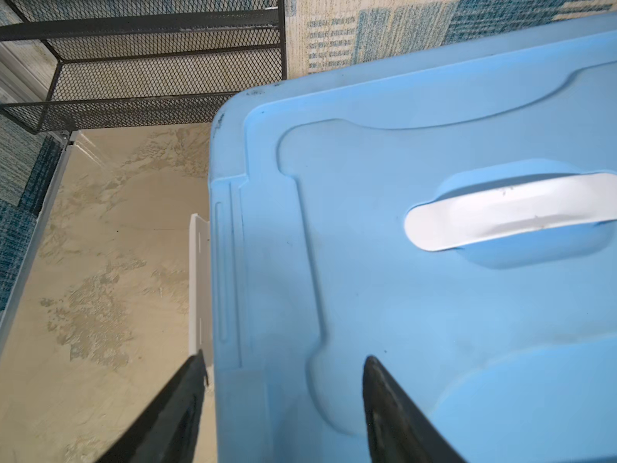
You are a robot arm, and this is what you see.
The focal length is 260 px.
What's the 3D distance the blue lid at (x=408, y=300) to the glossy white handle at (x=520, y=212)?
7.4 cm.
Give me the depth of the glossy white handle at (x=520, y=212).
14.6 cm.
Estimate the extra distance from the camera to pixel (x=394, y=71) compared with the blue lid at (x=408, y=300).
4.3 cm.
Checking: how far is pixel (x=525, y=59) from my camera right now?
18.3 cm.
